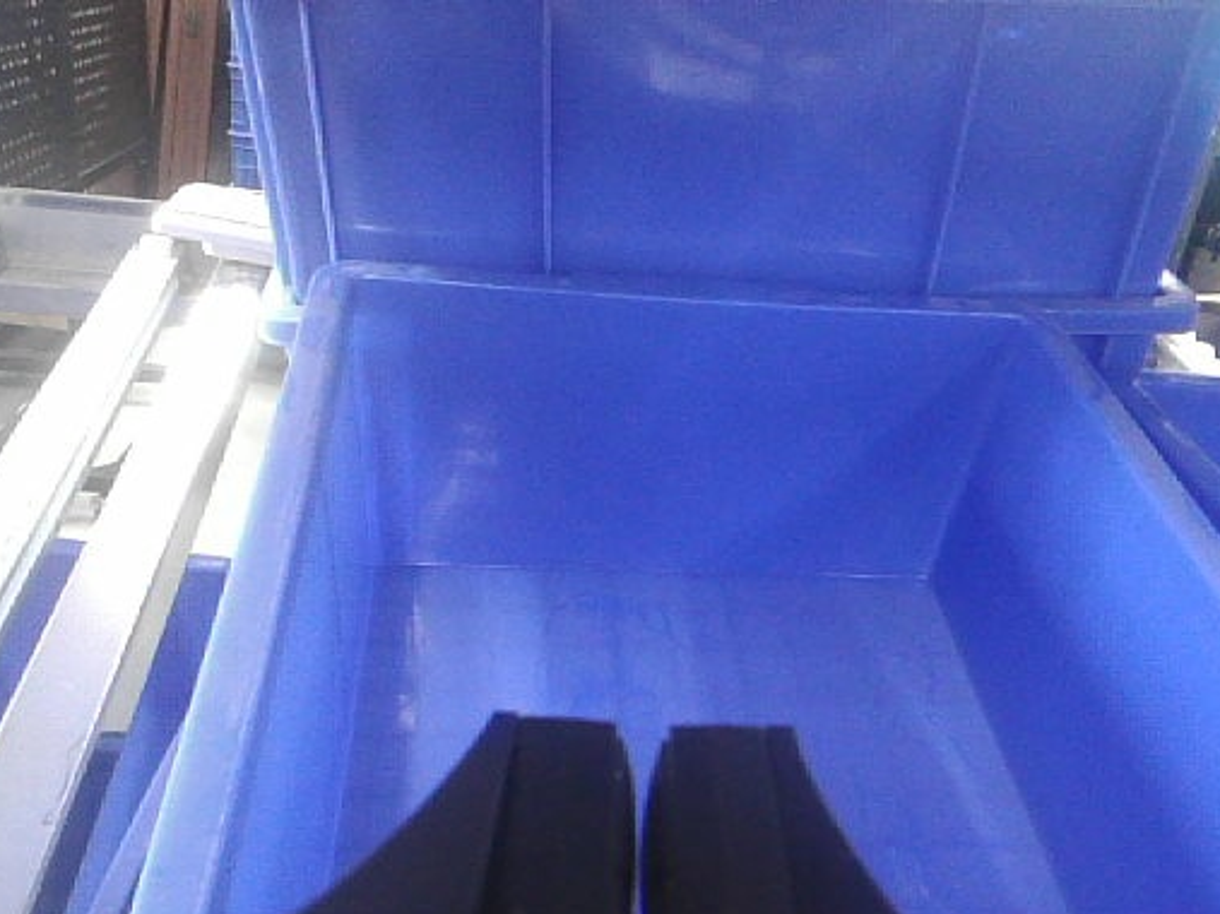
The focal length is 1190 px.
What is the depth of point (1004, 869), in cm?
51.4
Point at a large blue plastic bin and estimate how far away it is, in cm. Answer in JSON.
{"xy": [886, 145], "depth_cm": 54.6}
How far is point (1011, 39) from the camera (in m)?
0.524
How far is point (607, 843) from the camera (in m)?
0.095
